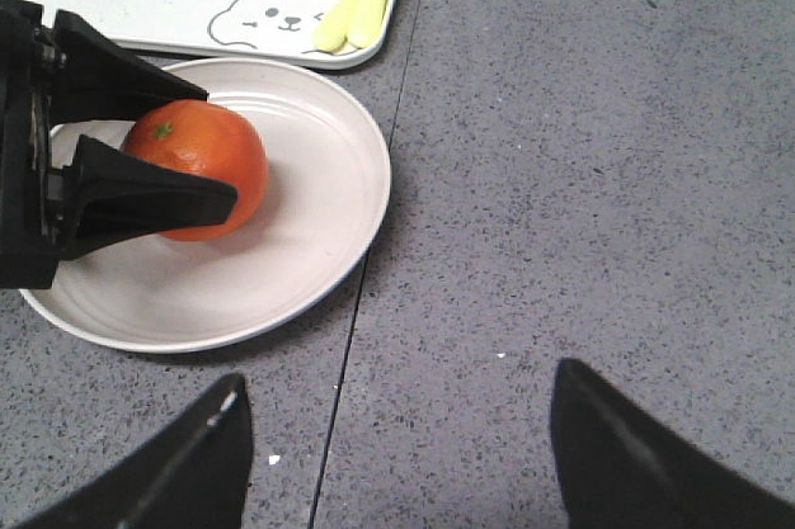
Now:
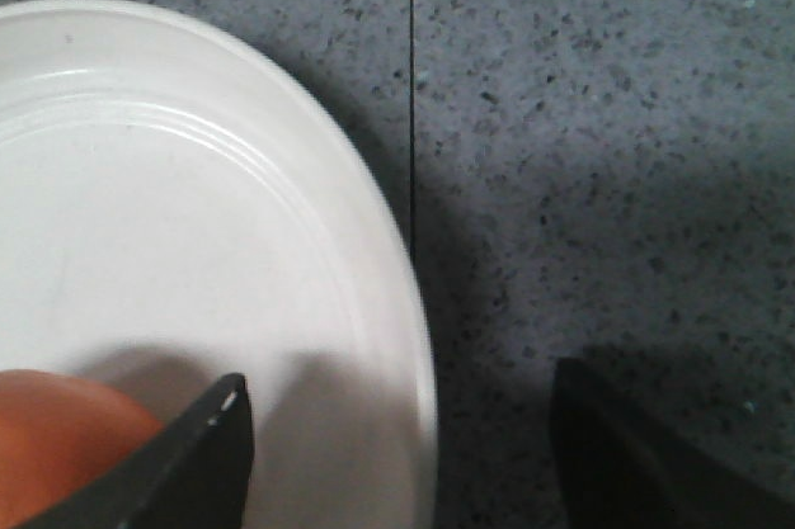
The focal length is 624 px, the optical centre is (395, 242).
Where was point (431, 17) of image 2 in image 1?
[406, 105]
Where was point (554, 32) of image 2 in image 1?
[451, 119]
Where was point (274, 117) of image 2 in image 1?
[344, 113]
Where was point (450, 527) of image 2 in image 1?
[380, 257]
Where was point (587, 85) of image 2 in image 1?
[460, 136]
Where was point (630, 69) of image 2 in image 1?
[476, 134]
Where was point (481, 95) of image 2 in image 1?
[420, 133]
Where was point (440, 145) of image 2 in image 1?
[401, 145]
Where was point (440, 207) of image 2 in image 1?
[397, 164]
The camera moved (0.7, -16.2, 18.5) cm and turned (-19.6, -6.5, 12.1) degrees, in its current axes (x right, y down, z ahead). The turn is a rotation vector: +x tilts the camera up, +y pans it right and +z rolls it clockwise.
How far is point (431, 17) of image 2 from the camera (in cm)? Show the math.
In image 1: (406, 105)
Lens distortion: small
With the camera's turn undone = (406, 105) rotated by (19.6, 6.5, -12.1) degrees = (426, -155)
Disparity in y = -155 - 17 = -172 px
Pixels from centre = -155 - 242 = -397 px
Depth = (focal length * move down - pixels from centre * move ahead) / disparity = (624 * (-16.2) - (-397) * 18.5) / (-172) = (-10108.8 - (-7344.5)) / (-172) = -2764.3 / (-172) = 16.1 cm
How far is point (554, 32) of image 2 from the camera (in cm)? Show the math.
In image 1: (451, 119)
Lens distortion: small
With the camera's turn undone = (451, 119) rotated by (19.6, 6.5, -12.1) degrees = (480, -151)
Disparity in y = -151 - 32 = -183 px
Pixels from centre = -151 - 242 = -393 px
Depth = (focal length * move down - pixels from centre * move ahead) / disparity = (624 * (-16.2) - (-393) * 18.5) / (-183) = (-10108.8 - (-7270.5)) / (-183) = -2838.3 / (-183) = 15.5 cm
